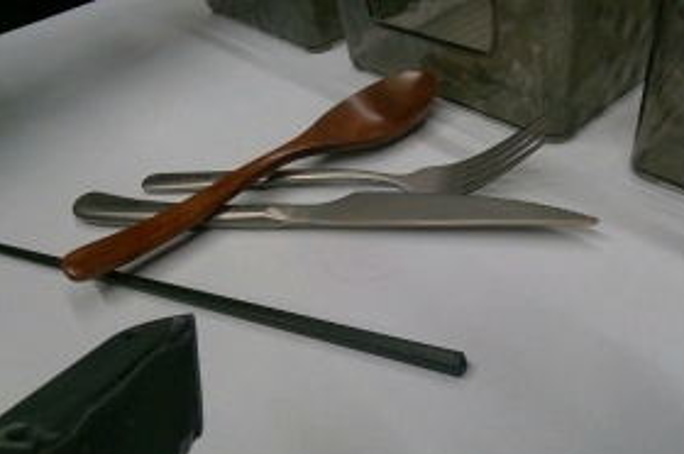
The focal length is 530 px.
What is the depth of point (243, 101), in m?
0.304
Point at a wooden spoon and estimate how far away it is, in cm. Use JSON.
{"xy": [377, 115], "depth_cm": 24.1}
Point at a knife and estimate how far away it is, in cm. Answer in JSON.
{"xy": [367, 208], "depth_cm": 21.2}
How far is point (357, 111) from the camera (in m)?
0.243
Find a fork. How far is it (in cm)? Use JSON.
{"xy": [460, 176], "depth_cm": 21.9}
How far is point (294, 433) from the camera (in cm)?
15.5
